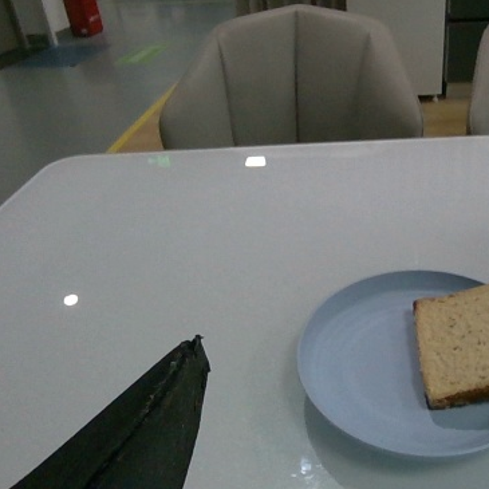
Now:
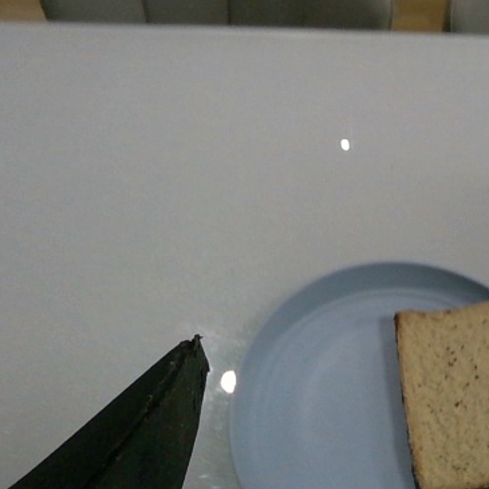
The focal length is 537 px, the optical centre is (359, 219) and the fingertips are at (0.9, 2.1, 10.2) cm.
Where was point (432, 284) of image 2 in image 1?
[445, 286]
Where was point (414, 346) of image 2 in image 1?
[426, 318]
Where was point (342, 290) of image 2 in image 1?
[376, 291]
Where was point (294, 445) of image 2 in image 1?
[341, 382]
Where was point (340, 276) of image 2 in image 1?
[373, 281]
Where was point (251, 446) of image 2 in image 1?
[311, 381]
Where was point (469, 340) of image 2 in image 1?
[465, 311]
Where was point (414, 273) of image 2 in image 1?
[431, 279]
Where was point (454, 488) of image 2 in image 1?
[450, 393]
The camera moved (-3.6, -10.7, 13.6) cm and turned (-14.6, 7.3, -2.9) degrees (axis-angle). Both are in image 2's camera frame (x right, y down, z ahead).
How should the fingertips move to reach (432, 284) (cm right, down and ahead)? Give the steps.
Match in image 1: (445, 286)
Lens distortion: small
Corrected for the turn = (445, 286) rotated by (14.6, -7.3, 2.9) degrees = (376, 151)
Disparity in y = 151 - 284 = -133 px
Pixels from centre = 151 - 219 = -68 px
Depth = (focal length · move down - pixels from centre · move ahead) / disparity = (537 · (-10.7) - (-68) · 13.6) / (-133) = (-5745.9 - (-924.8)) / (-133) = -4821.1 / (-133) = 36.2 cm
Right of the camera = (x - centre x) · depth / focal length = (432 - 359) · 36.2 / 537 = 4.9 cm
Down from the camera = (y - centre y) · depth / focal length = (284 - 219) · 36.2 / 537 = 4.4 cm
Offset = (right, down, depth) - fingertips = (4.9, 4.4, 36.2) - (0.9, 2.1, 10.2) = (4.0, 2.3, 26.0) cm
Would closing now pinch that exact spot? no
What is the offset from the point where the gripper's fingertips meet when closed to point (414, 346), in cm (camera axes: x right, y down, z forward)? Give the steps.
Match in image 1: (426, 318)
Lens distortion: small
Corrected for the turn = (426, 318) rotated by (14.6, -7.3, 2.9) degrees = (355, 181)
Disparity in y = 181 - 346 = -165 px
Pixels from centre = 181 - 219 = -38 px
Depth = (focal length · move down - pixels from centre · move ahead) / disparity = (537 · (-10.7) - (-38) · 13.6) / (-165) = (-5745.9 - (-516.8)) / (-165) = -5229.1 / (-165) = 31.7 cm
Right of the camera = (x - centre x) · depth / focal length = (414 - 359) · 31.7 / 537 = 3.2 cm
Down from the camera = (y - centre y) · depth / focal length = (346 - 219) · 31.7 / 537 = 7.5 cm
Offset = (right, down, depth) - fingertips = (3.2, 7.5, 31.7) - (0.9, 2.1, 10.2) = (2.3, 5.4, 21.5) cm
Would closing now pinch that exact spot? no
